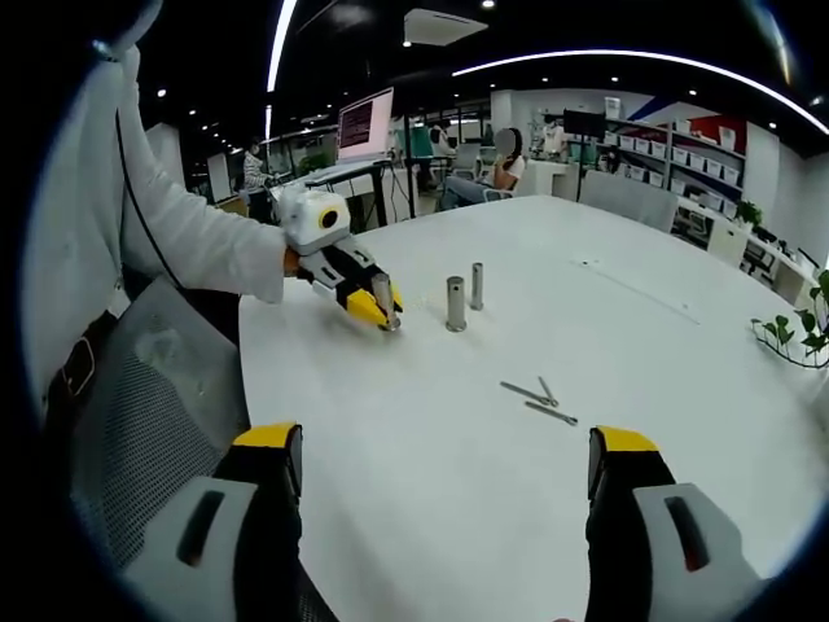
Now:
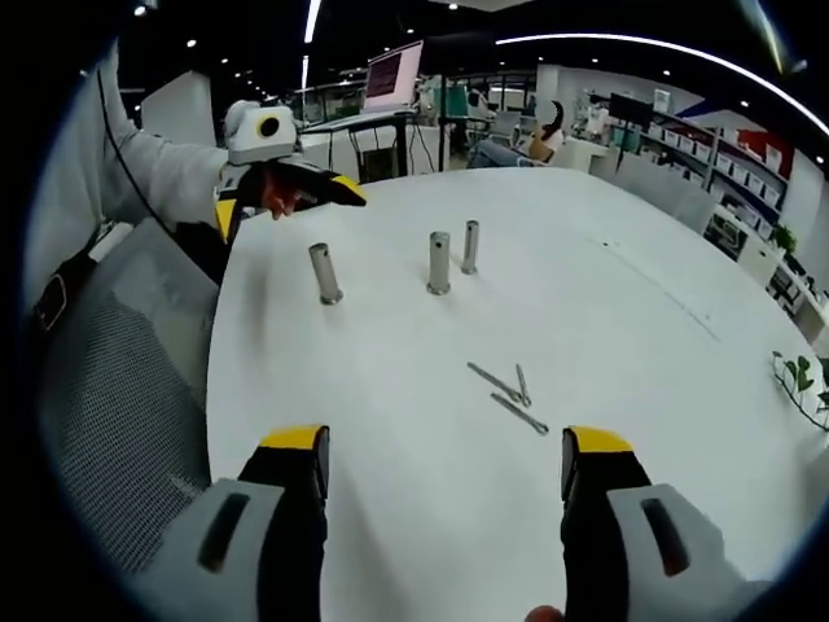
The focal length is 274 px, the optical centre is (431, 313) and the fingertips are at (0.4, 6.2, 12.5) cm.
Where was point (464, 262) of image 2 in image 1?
[472, 300]
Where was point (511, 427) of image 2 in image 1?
[547, 425]
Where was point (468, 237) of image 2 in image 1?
[474, 278]
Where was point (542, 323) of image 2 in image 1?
[550, 341]
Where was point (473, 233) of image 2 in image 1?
[479, 274]
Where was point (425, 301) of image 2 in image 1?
[447, 338]
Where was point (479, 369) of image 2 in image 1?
[511, 386]
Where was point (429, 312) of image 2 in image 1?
[454, 348]
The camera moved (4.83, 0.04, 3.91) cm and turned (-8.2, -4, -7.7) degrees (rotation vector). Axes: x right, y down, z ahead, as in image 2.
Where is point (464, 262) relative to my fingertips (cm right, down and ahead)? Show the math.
In image 1: (472, 300)
Lens distortion: small
Corrected for the turn = (472, 300) rotated by (8.2, 4, 7.7) degrees = (497, 267)
Shift in x = 497 − 464 = 33 px
Pixels from centre = 497 − 431 = 66 px
Depth = (focal length × move right − pixels from centre × move ahead) ÷ shift = (274 × 4.83 − 66 × 3.91) ÷ 33 = (1323.42 − 258.06) ÷ 33 = 1065.36 ÷ 33 = 32.3 cm
Right of the camera = (x − centre x) × depth ÷ focal length = (464 − 431) × 32.3 ÷ 274 = 3.9 cm
Down from the camera = (y − centre y) × depth ÷ focal length = (262 − 313) × 32.3 ÷ 274 = -6.0 cm
Offset = (right, down, depth) − fingertips = (3.9, -6.0, 32.3) − (0.4, 6.2, 12.5) = (3.5, -12.2, 19.8) cm
Would the fingertips close on that exact spot? no
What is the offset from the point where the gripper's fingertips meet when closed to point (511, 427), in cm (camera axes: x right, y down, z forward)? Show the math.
In image 1: (547, 425)
Lens distortion: too large to triangulate
Depth by eye ≈ 17.8 cm
Right of the camera ≈ 5.8 cm
Down from the camera ≈ 8.2 cm
Offset = (right, down, depth) − fingertips = (5.8, 8.2, 17.8) − (0.4, 6.2, 12.5) = (5.4, 2.0, 5.3) cm
Would the fingertips close on that exact spot? no
